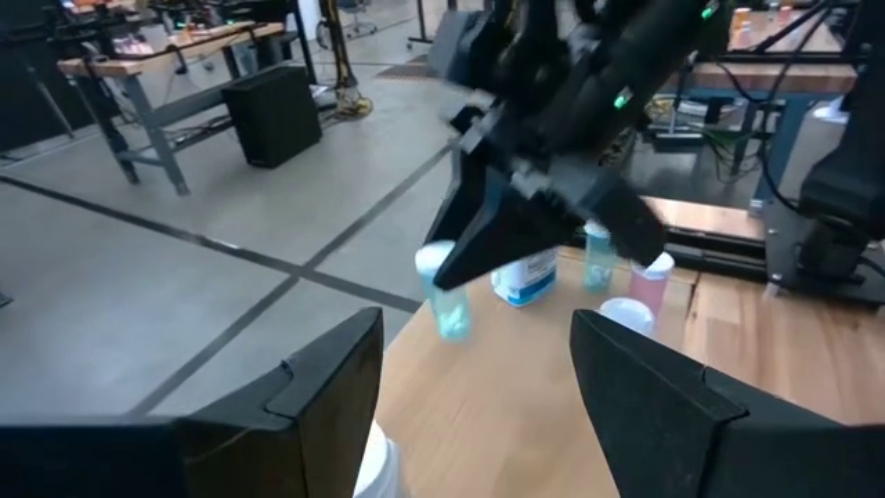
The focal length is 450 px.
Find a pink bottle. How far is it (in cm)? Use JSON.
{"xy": [656, 282], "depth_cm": 30.3}
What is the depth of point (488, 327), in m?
0.344
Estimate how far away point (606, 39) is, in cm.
22.7
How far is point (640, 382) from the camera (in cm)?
7.6
